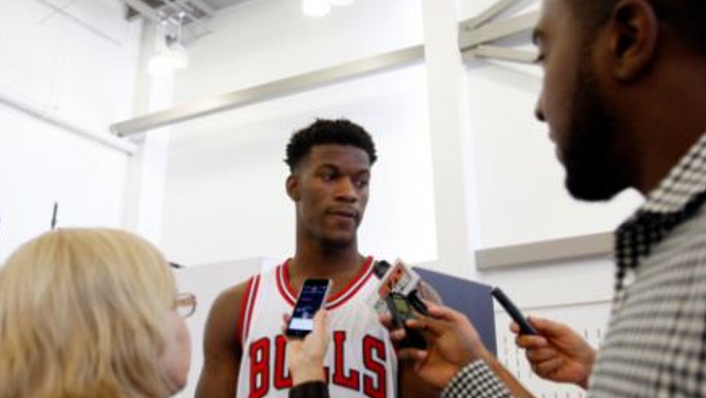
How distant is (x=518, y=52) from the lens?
15.6 feet

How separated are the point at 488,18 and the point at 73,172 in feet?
13.6

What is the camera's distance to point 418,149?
5322 mm

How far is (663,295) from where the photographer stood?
0.65 m

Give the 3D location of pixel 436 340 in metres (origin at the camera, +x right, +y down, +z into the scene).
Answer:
(0.19, 0.33, 1.47)

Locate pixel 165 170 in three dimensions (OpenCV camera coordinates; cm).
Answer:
(-202, -31, 685)

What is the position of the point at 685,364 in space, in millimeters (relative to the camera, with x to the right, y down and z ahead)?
(299, 149, 567)

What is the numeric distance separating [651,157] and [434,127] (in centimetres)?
413

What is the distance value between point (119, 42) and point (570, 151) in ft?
22.5

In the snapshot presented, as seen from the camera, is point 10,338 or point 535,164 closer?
point 10,338

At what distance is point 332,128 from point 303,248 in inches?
15.8

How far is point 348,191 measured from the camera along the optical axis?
1.96 m

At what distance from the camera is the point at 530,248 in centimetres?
438

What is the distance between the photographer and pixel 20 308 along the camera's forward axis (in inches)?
41.2

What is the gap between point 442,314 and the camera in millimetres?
1467

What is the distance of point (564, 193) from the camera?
4.51m

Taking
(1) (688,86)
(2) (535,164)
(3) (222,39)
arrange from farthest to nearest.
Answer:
1. (3) (222,39)
2. (2) (535,164)
3. (1) (688,86)

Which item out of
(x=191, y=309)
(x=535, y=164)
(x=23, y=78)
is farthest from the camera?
(x=23, y=78)

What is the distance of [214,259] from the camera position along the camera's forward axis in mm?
6253

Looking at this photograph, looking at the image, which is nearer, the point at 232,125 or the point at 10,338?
the point at 10,338

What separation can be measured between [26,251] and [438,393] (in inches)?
41.9

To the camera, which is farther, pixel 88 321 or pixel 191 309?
pixel 191 309

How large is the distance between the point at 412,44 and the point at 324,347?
459 cm
